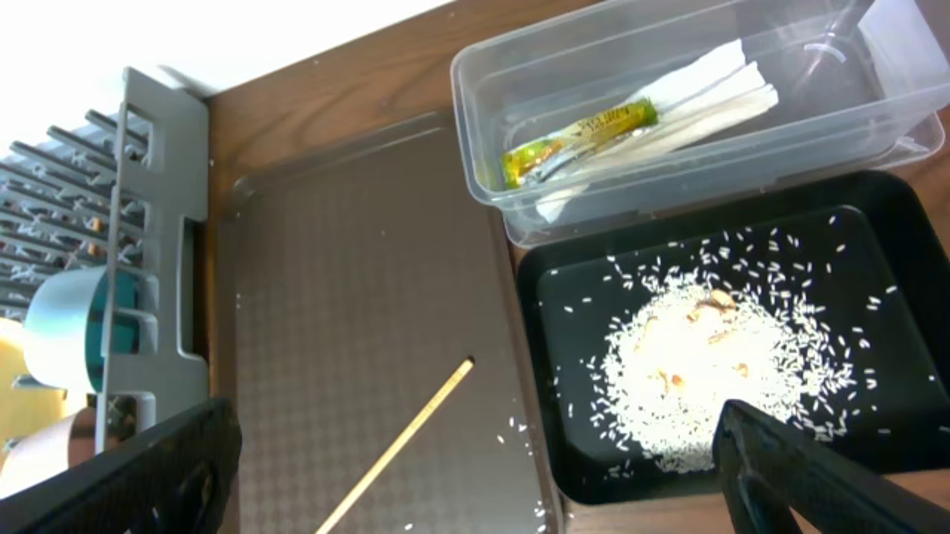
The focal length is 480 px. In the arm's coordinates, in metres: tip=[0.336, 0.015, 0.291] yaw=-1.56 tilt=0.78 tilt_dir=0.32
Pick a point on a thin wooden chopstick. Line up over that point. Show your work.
Thin wooden chopstick: at (466, 365)
Where the gripper would land: (585, 422)
Error right in the image ≈ -0.095 m
Error up in the image ≈ 0.044 m
Image right, in the arm's axes = (cos(yaw), sin(yaw)) = (cos(-1.56), sin(-1.56)) = (0.011, -1.000)
Image up, in the arm's axes = (-sin(yaw), cos(yaw)) = (1.000, 0.011)
Move = error right × image right + error up × image up = -0.095 × (0.011, -1.000) + 0.044 × (1.000, 0.011) = (0.043, 0.095) m
Goal = tip + move = (0.336, 0.015) + (0.043, 0.095) = (0.379, 0.110) m
Distance to move = √(0.043² + 0.095²) = 0.104 m
Lined up before moving (within 0.02 m)? 0.104 ≥ 0.02, so no
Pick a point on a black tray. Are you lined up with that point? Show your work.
Black tray: at (895, 257)
Where the gripper would land: (585, 422)
Error right in the image ≈ 0.219 m
Error up in the image ≈ 0.111 m
Image right, in the arm's axes = (cos(yaw), sin(yaw)) = (cos(-1.56), sin(-1.56)) = (0.011, -1.000)
Image up, in the arm's axes = (-sin(yaw), cos(yaw)) = (1.000, 0.011)
Move = error right × image right + error up × image up = 0.219 × (0.011, -1.000) + 0.111 × (1.000, 0.011) = (0.113, -0.218) m
Goal = tip + move = (0.336, 0.015) + (0.113, -0.218) = (0.449, -0.203) m
Distance to move = √(0.113² + (-0.218)²) = 0.246 m
Lined up (within 0.02 m)? 0.246 ≥ 0.02, so no
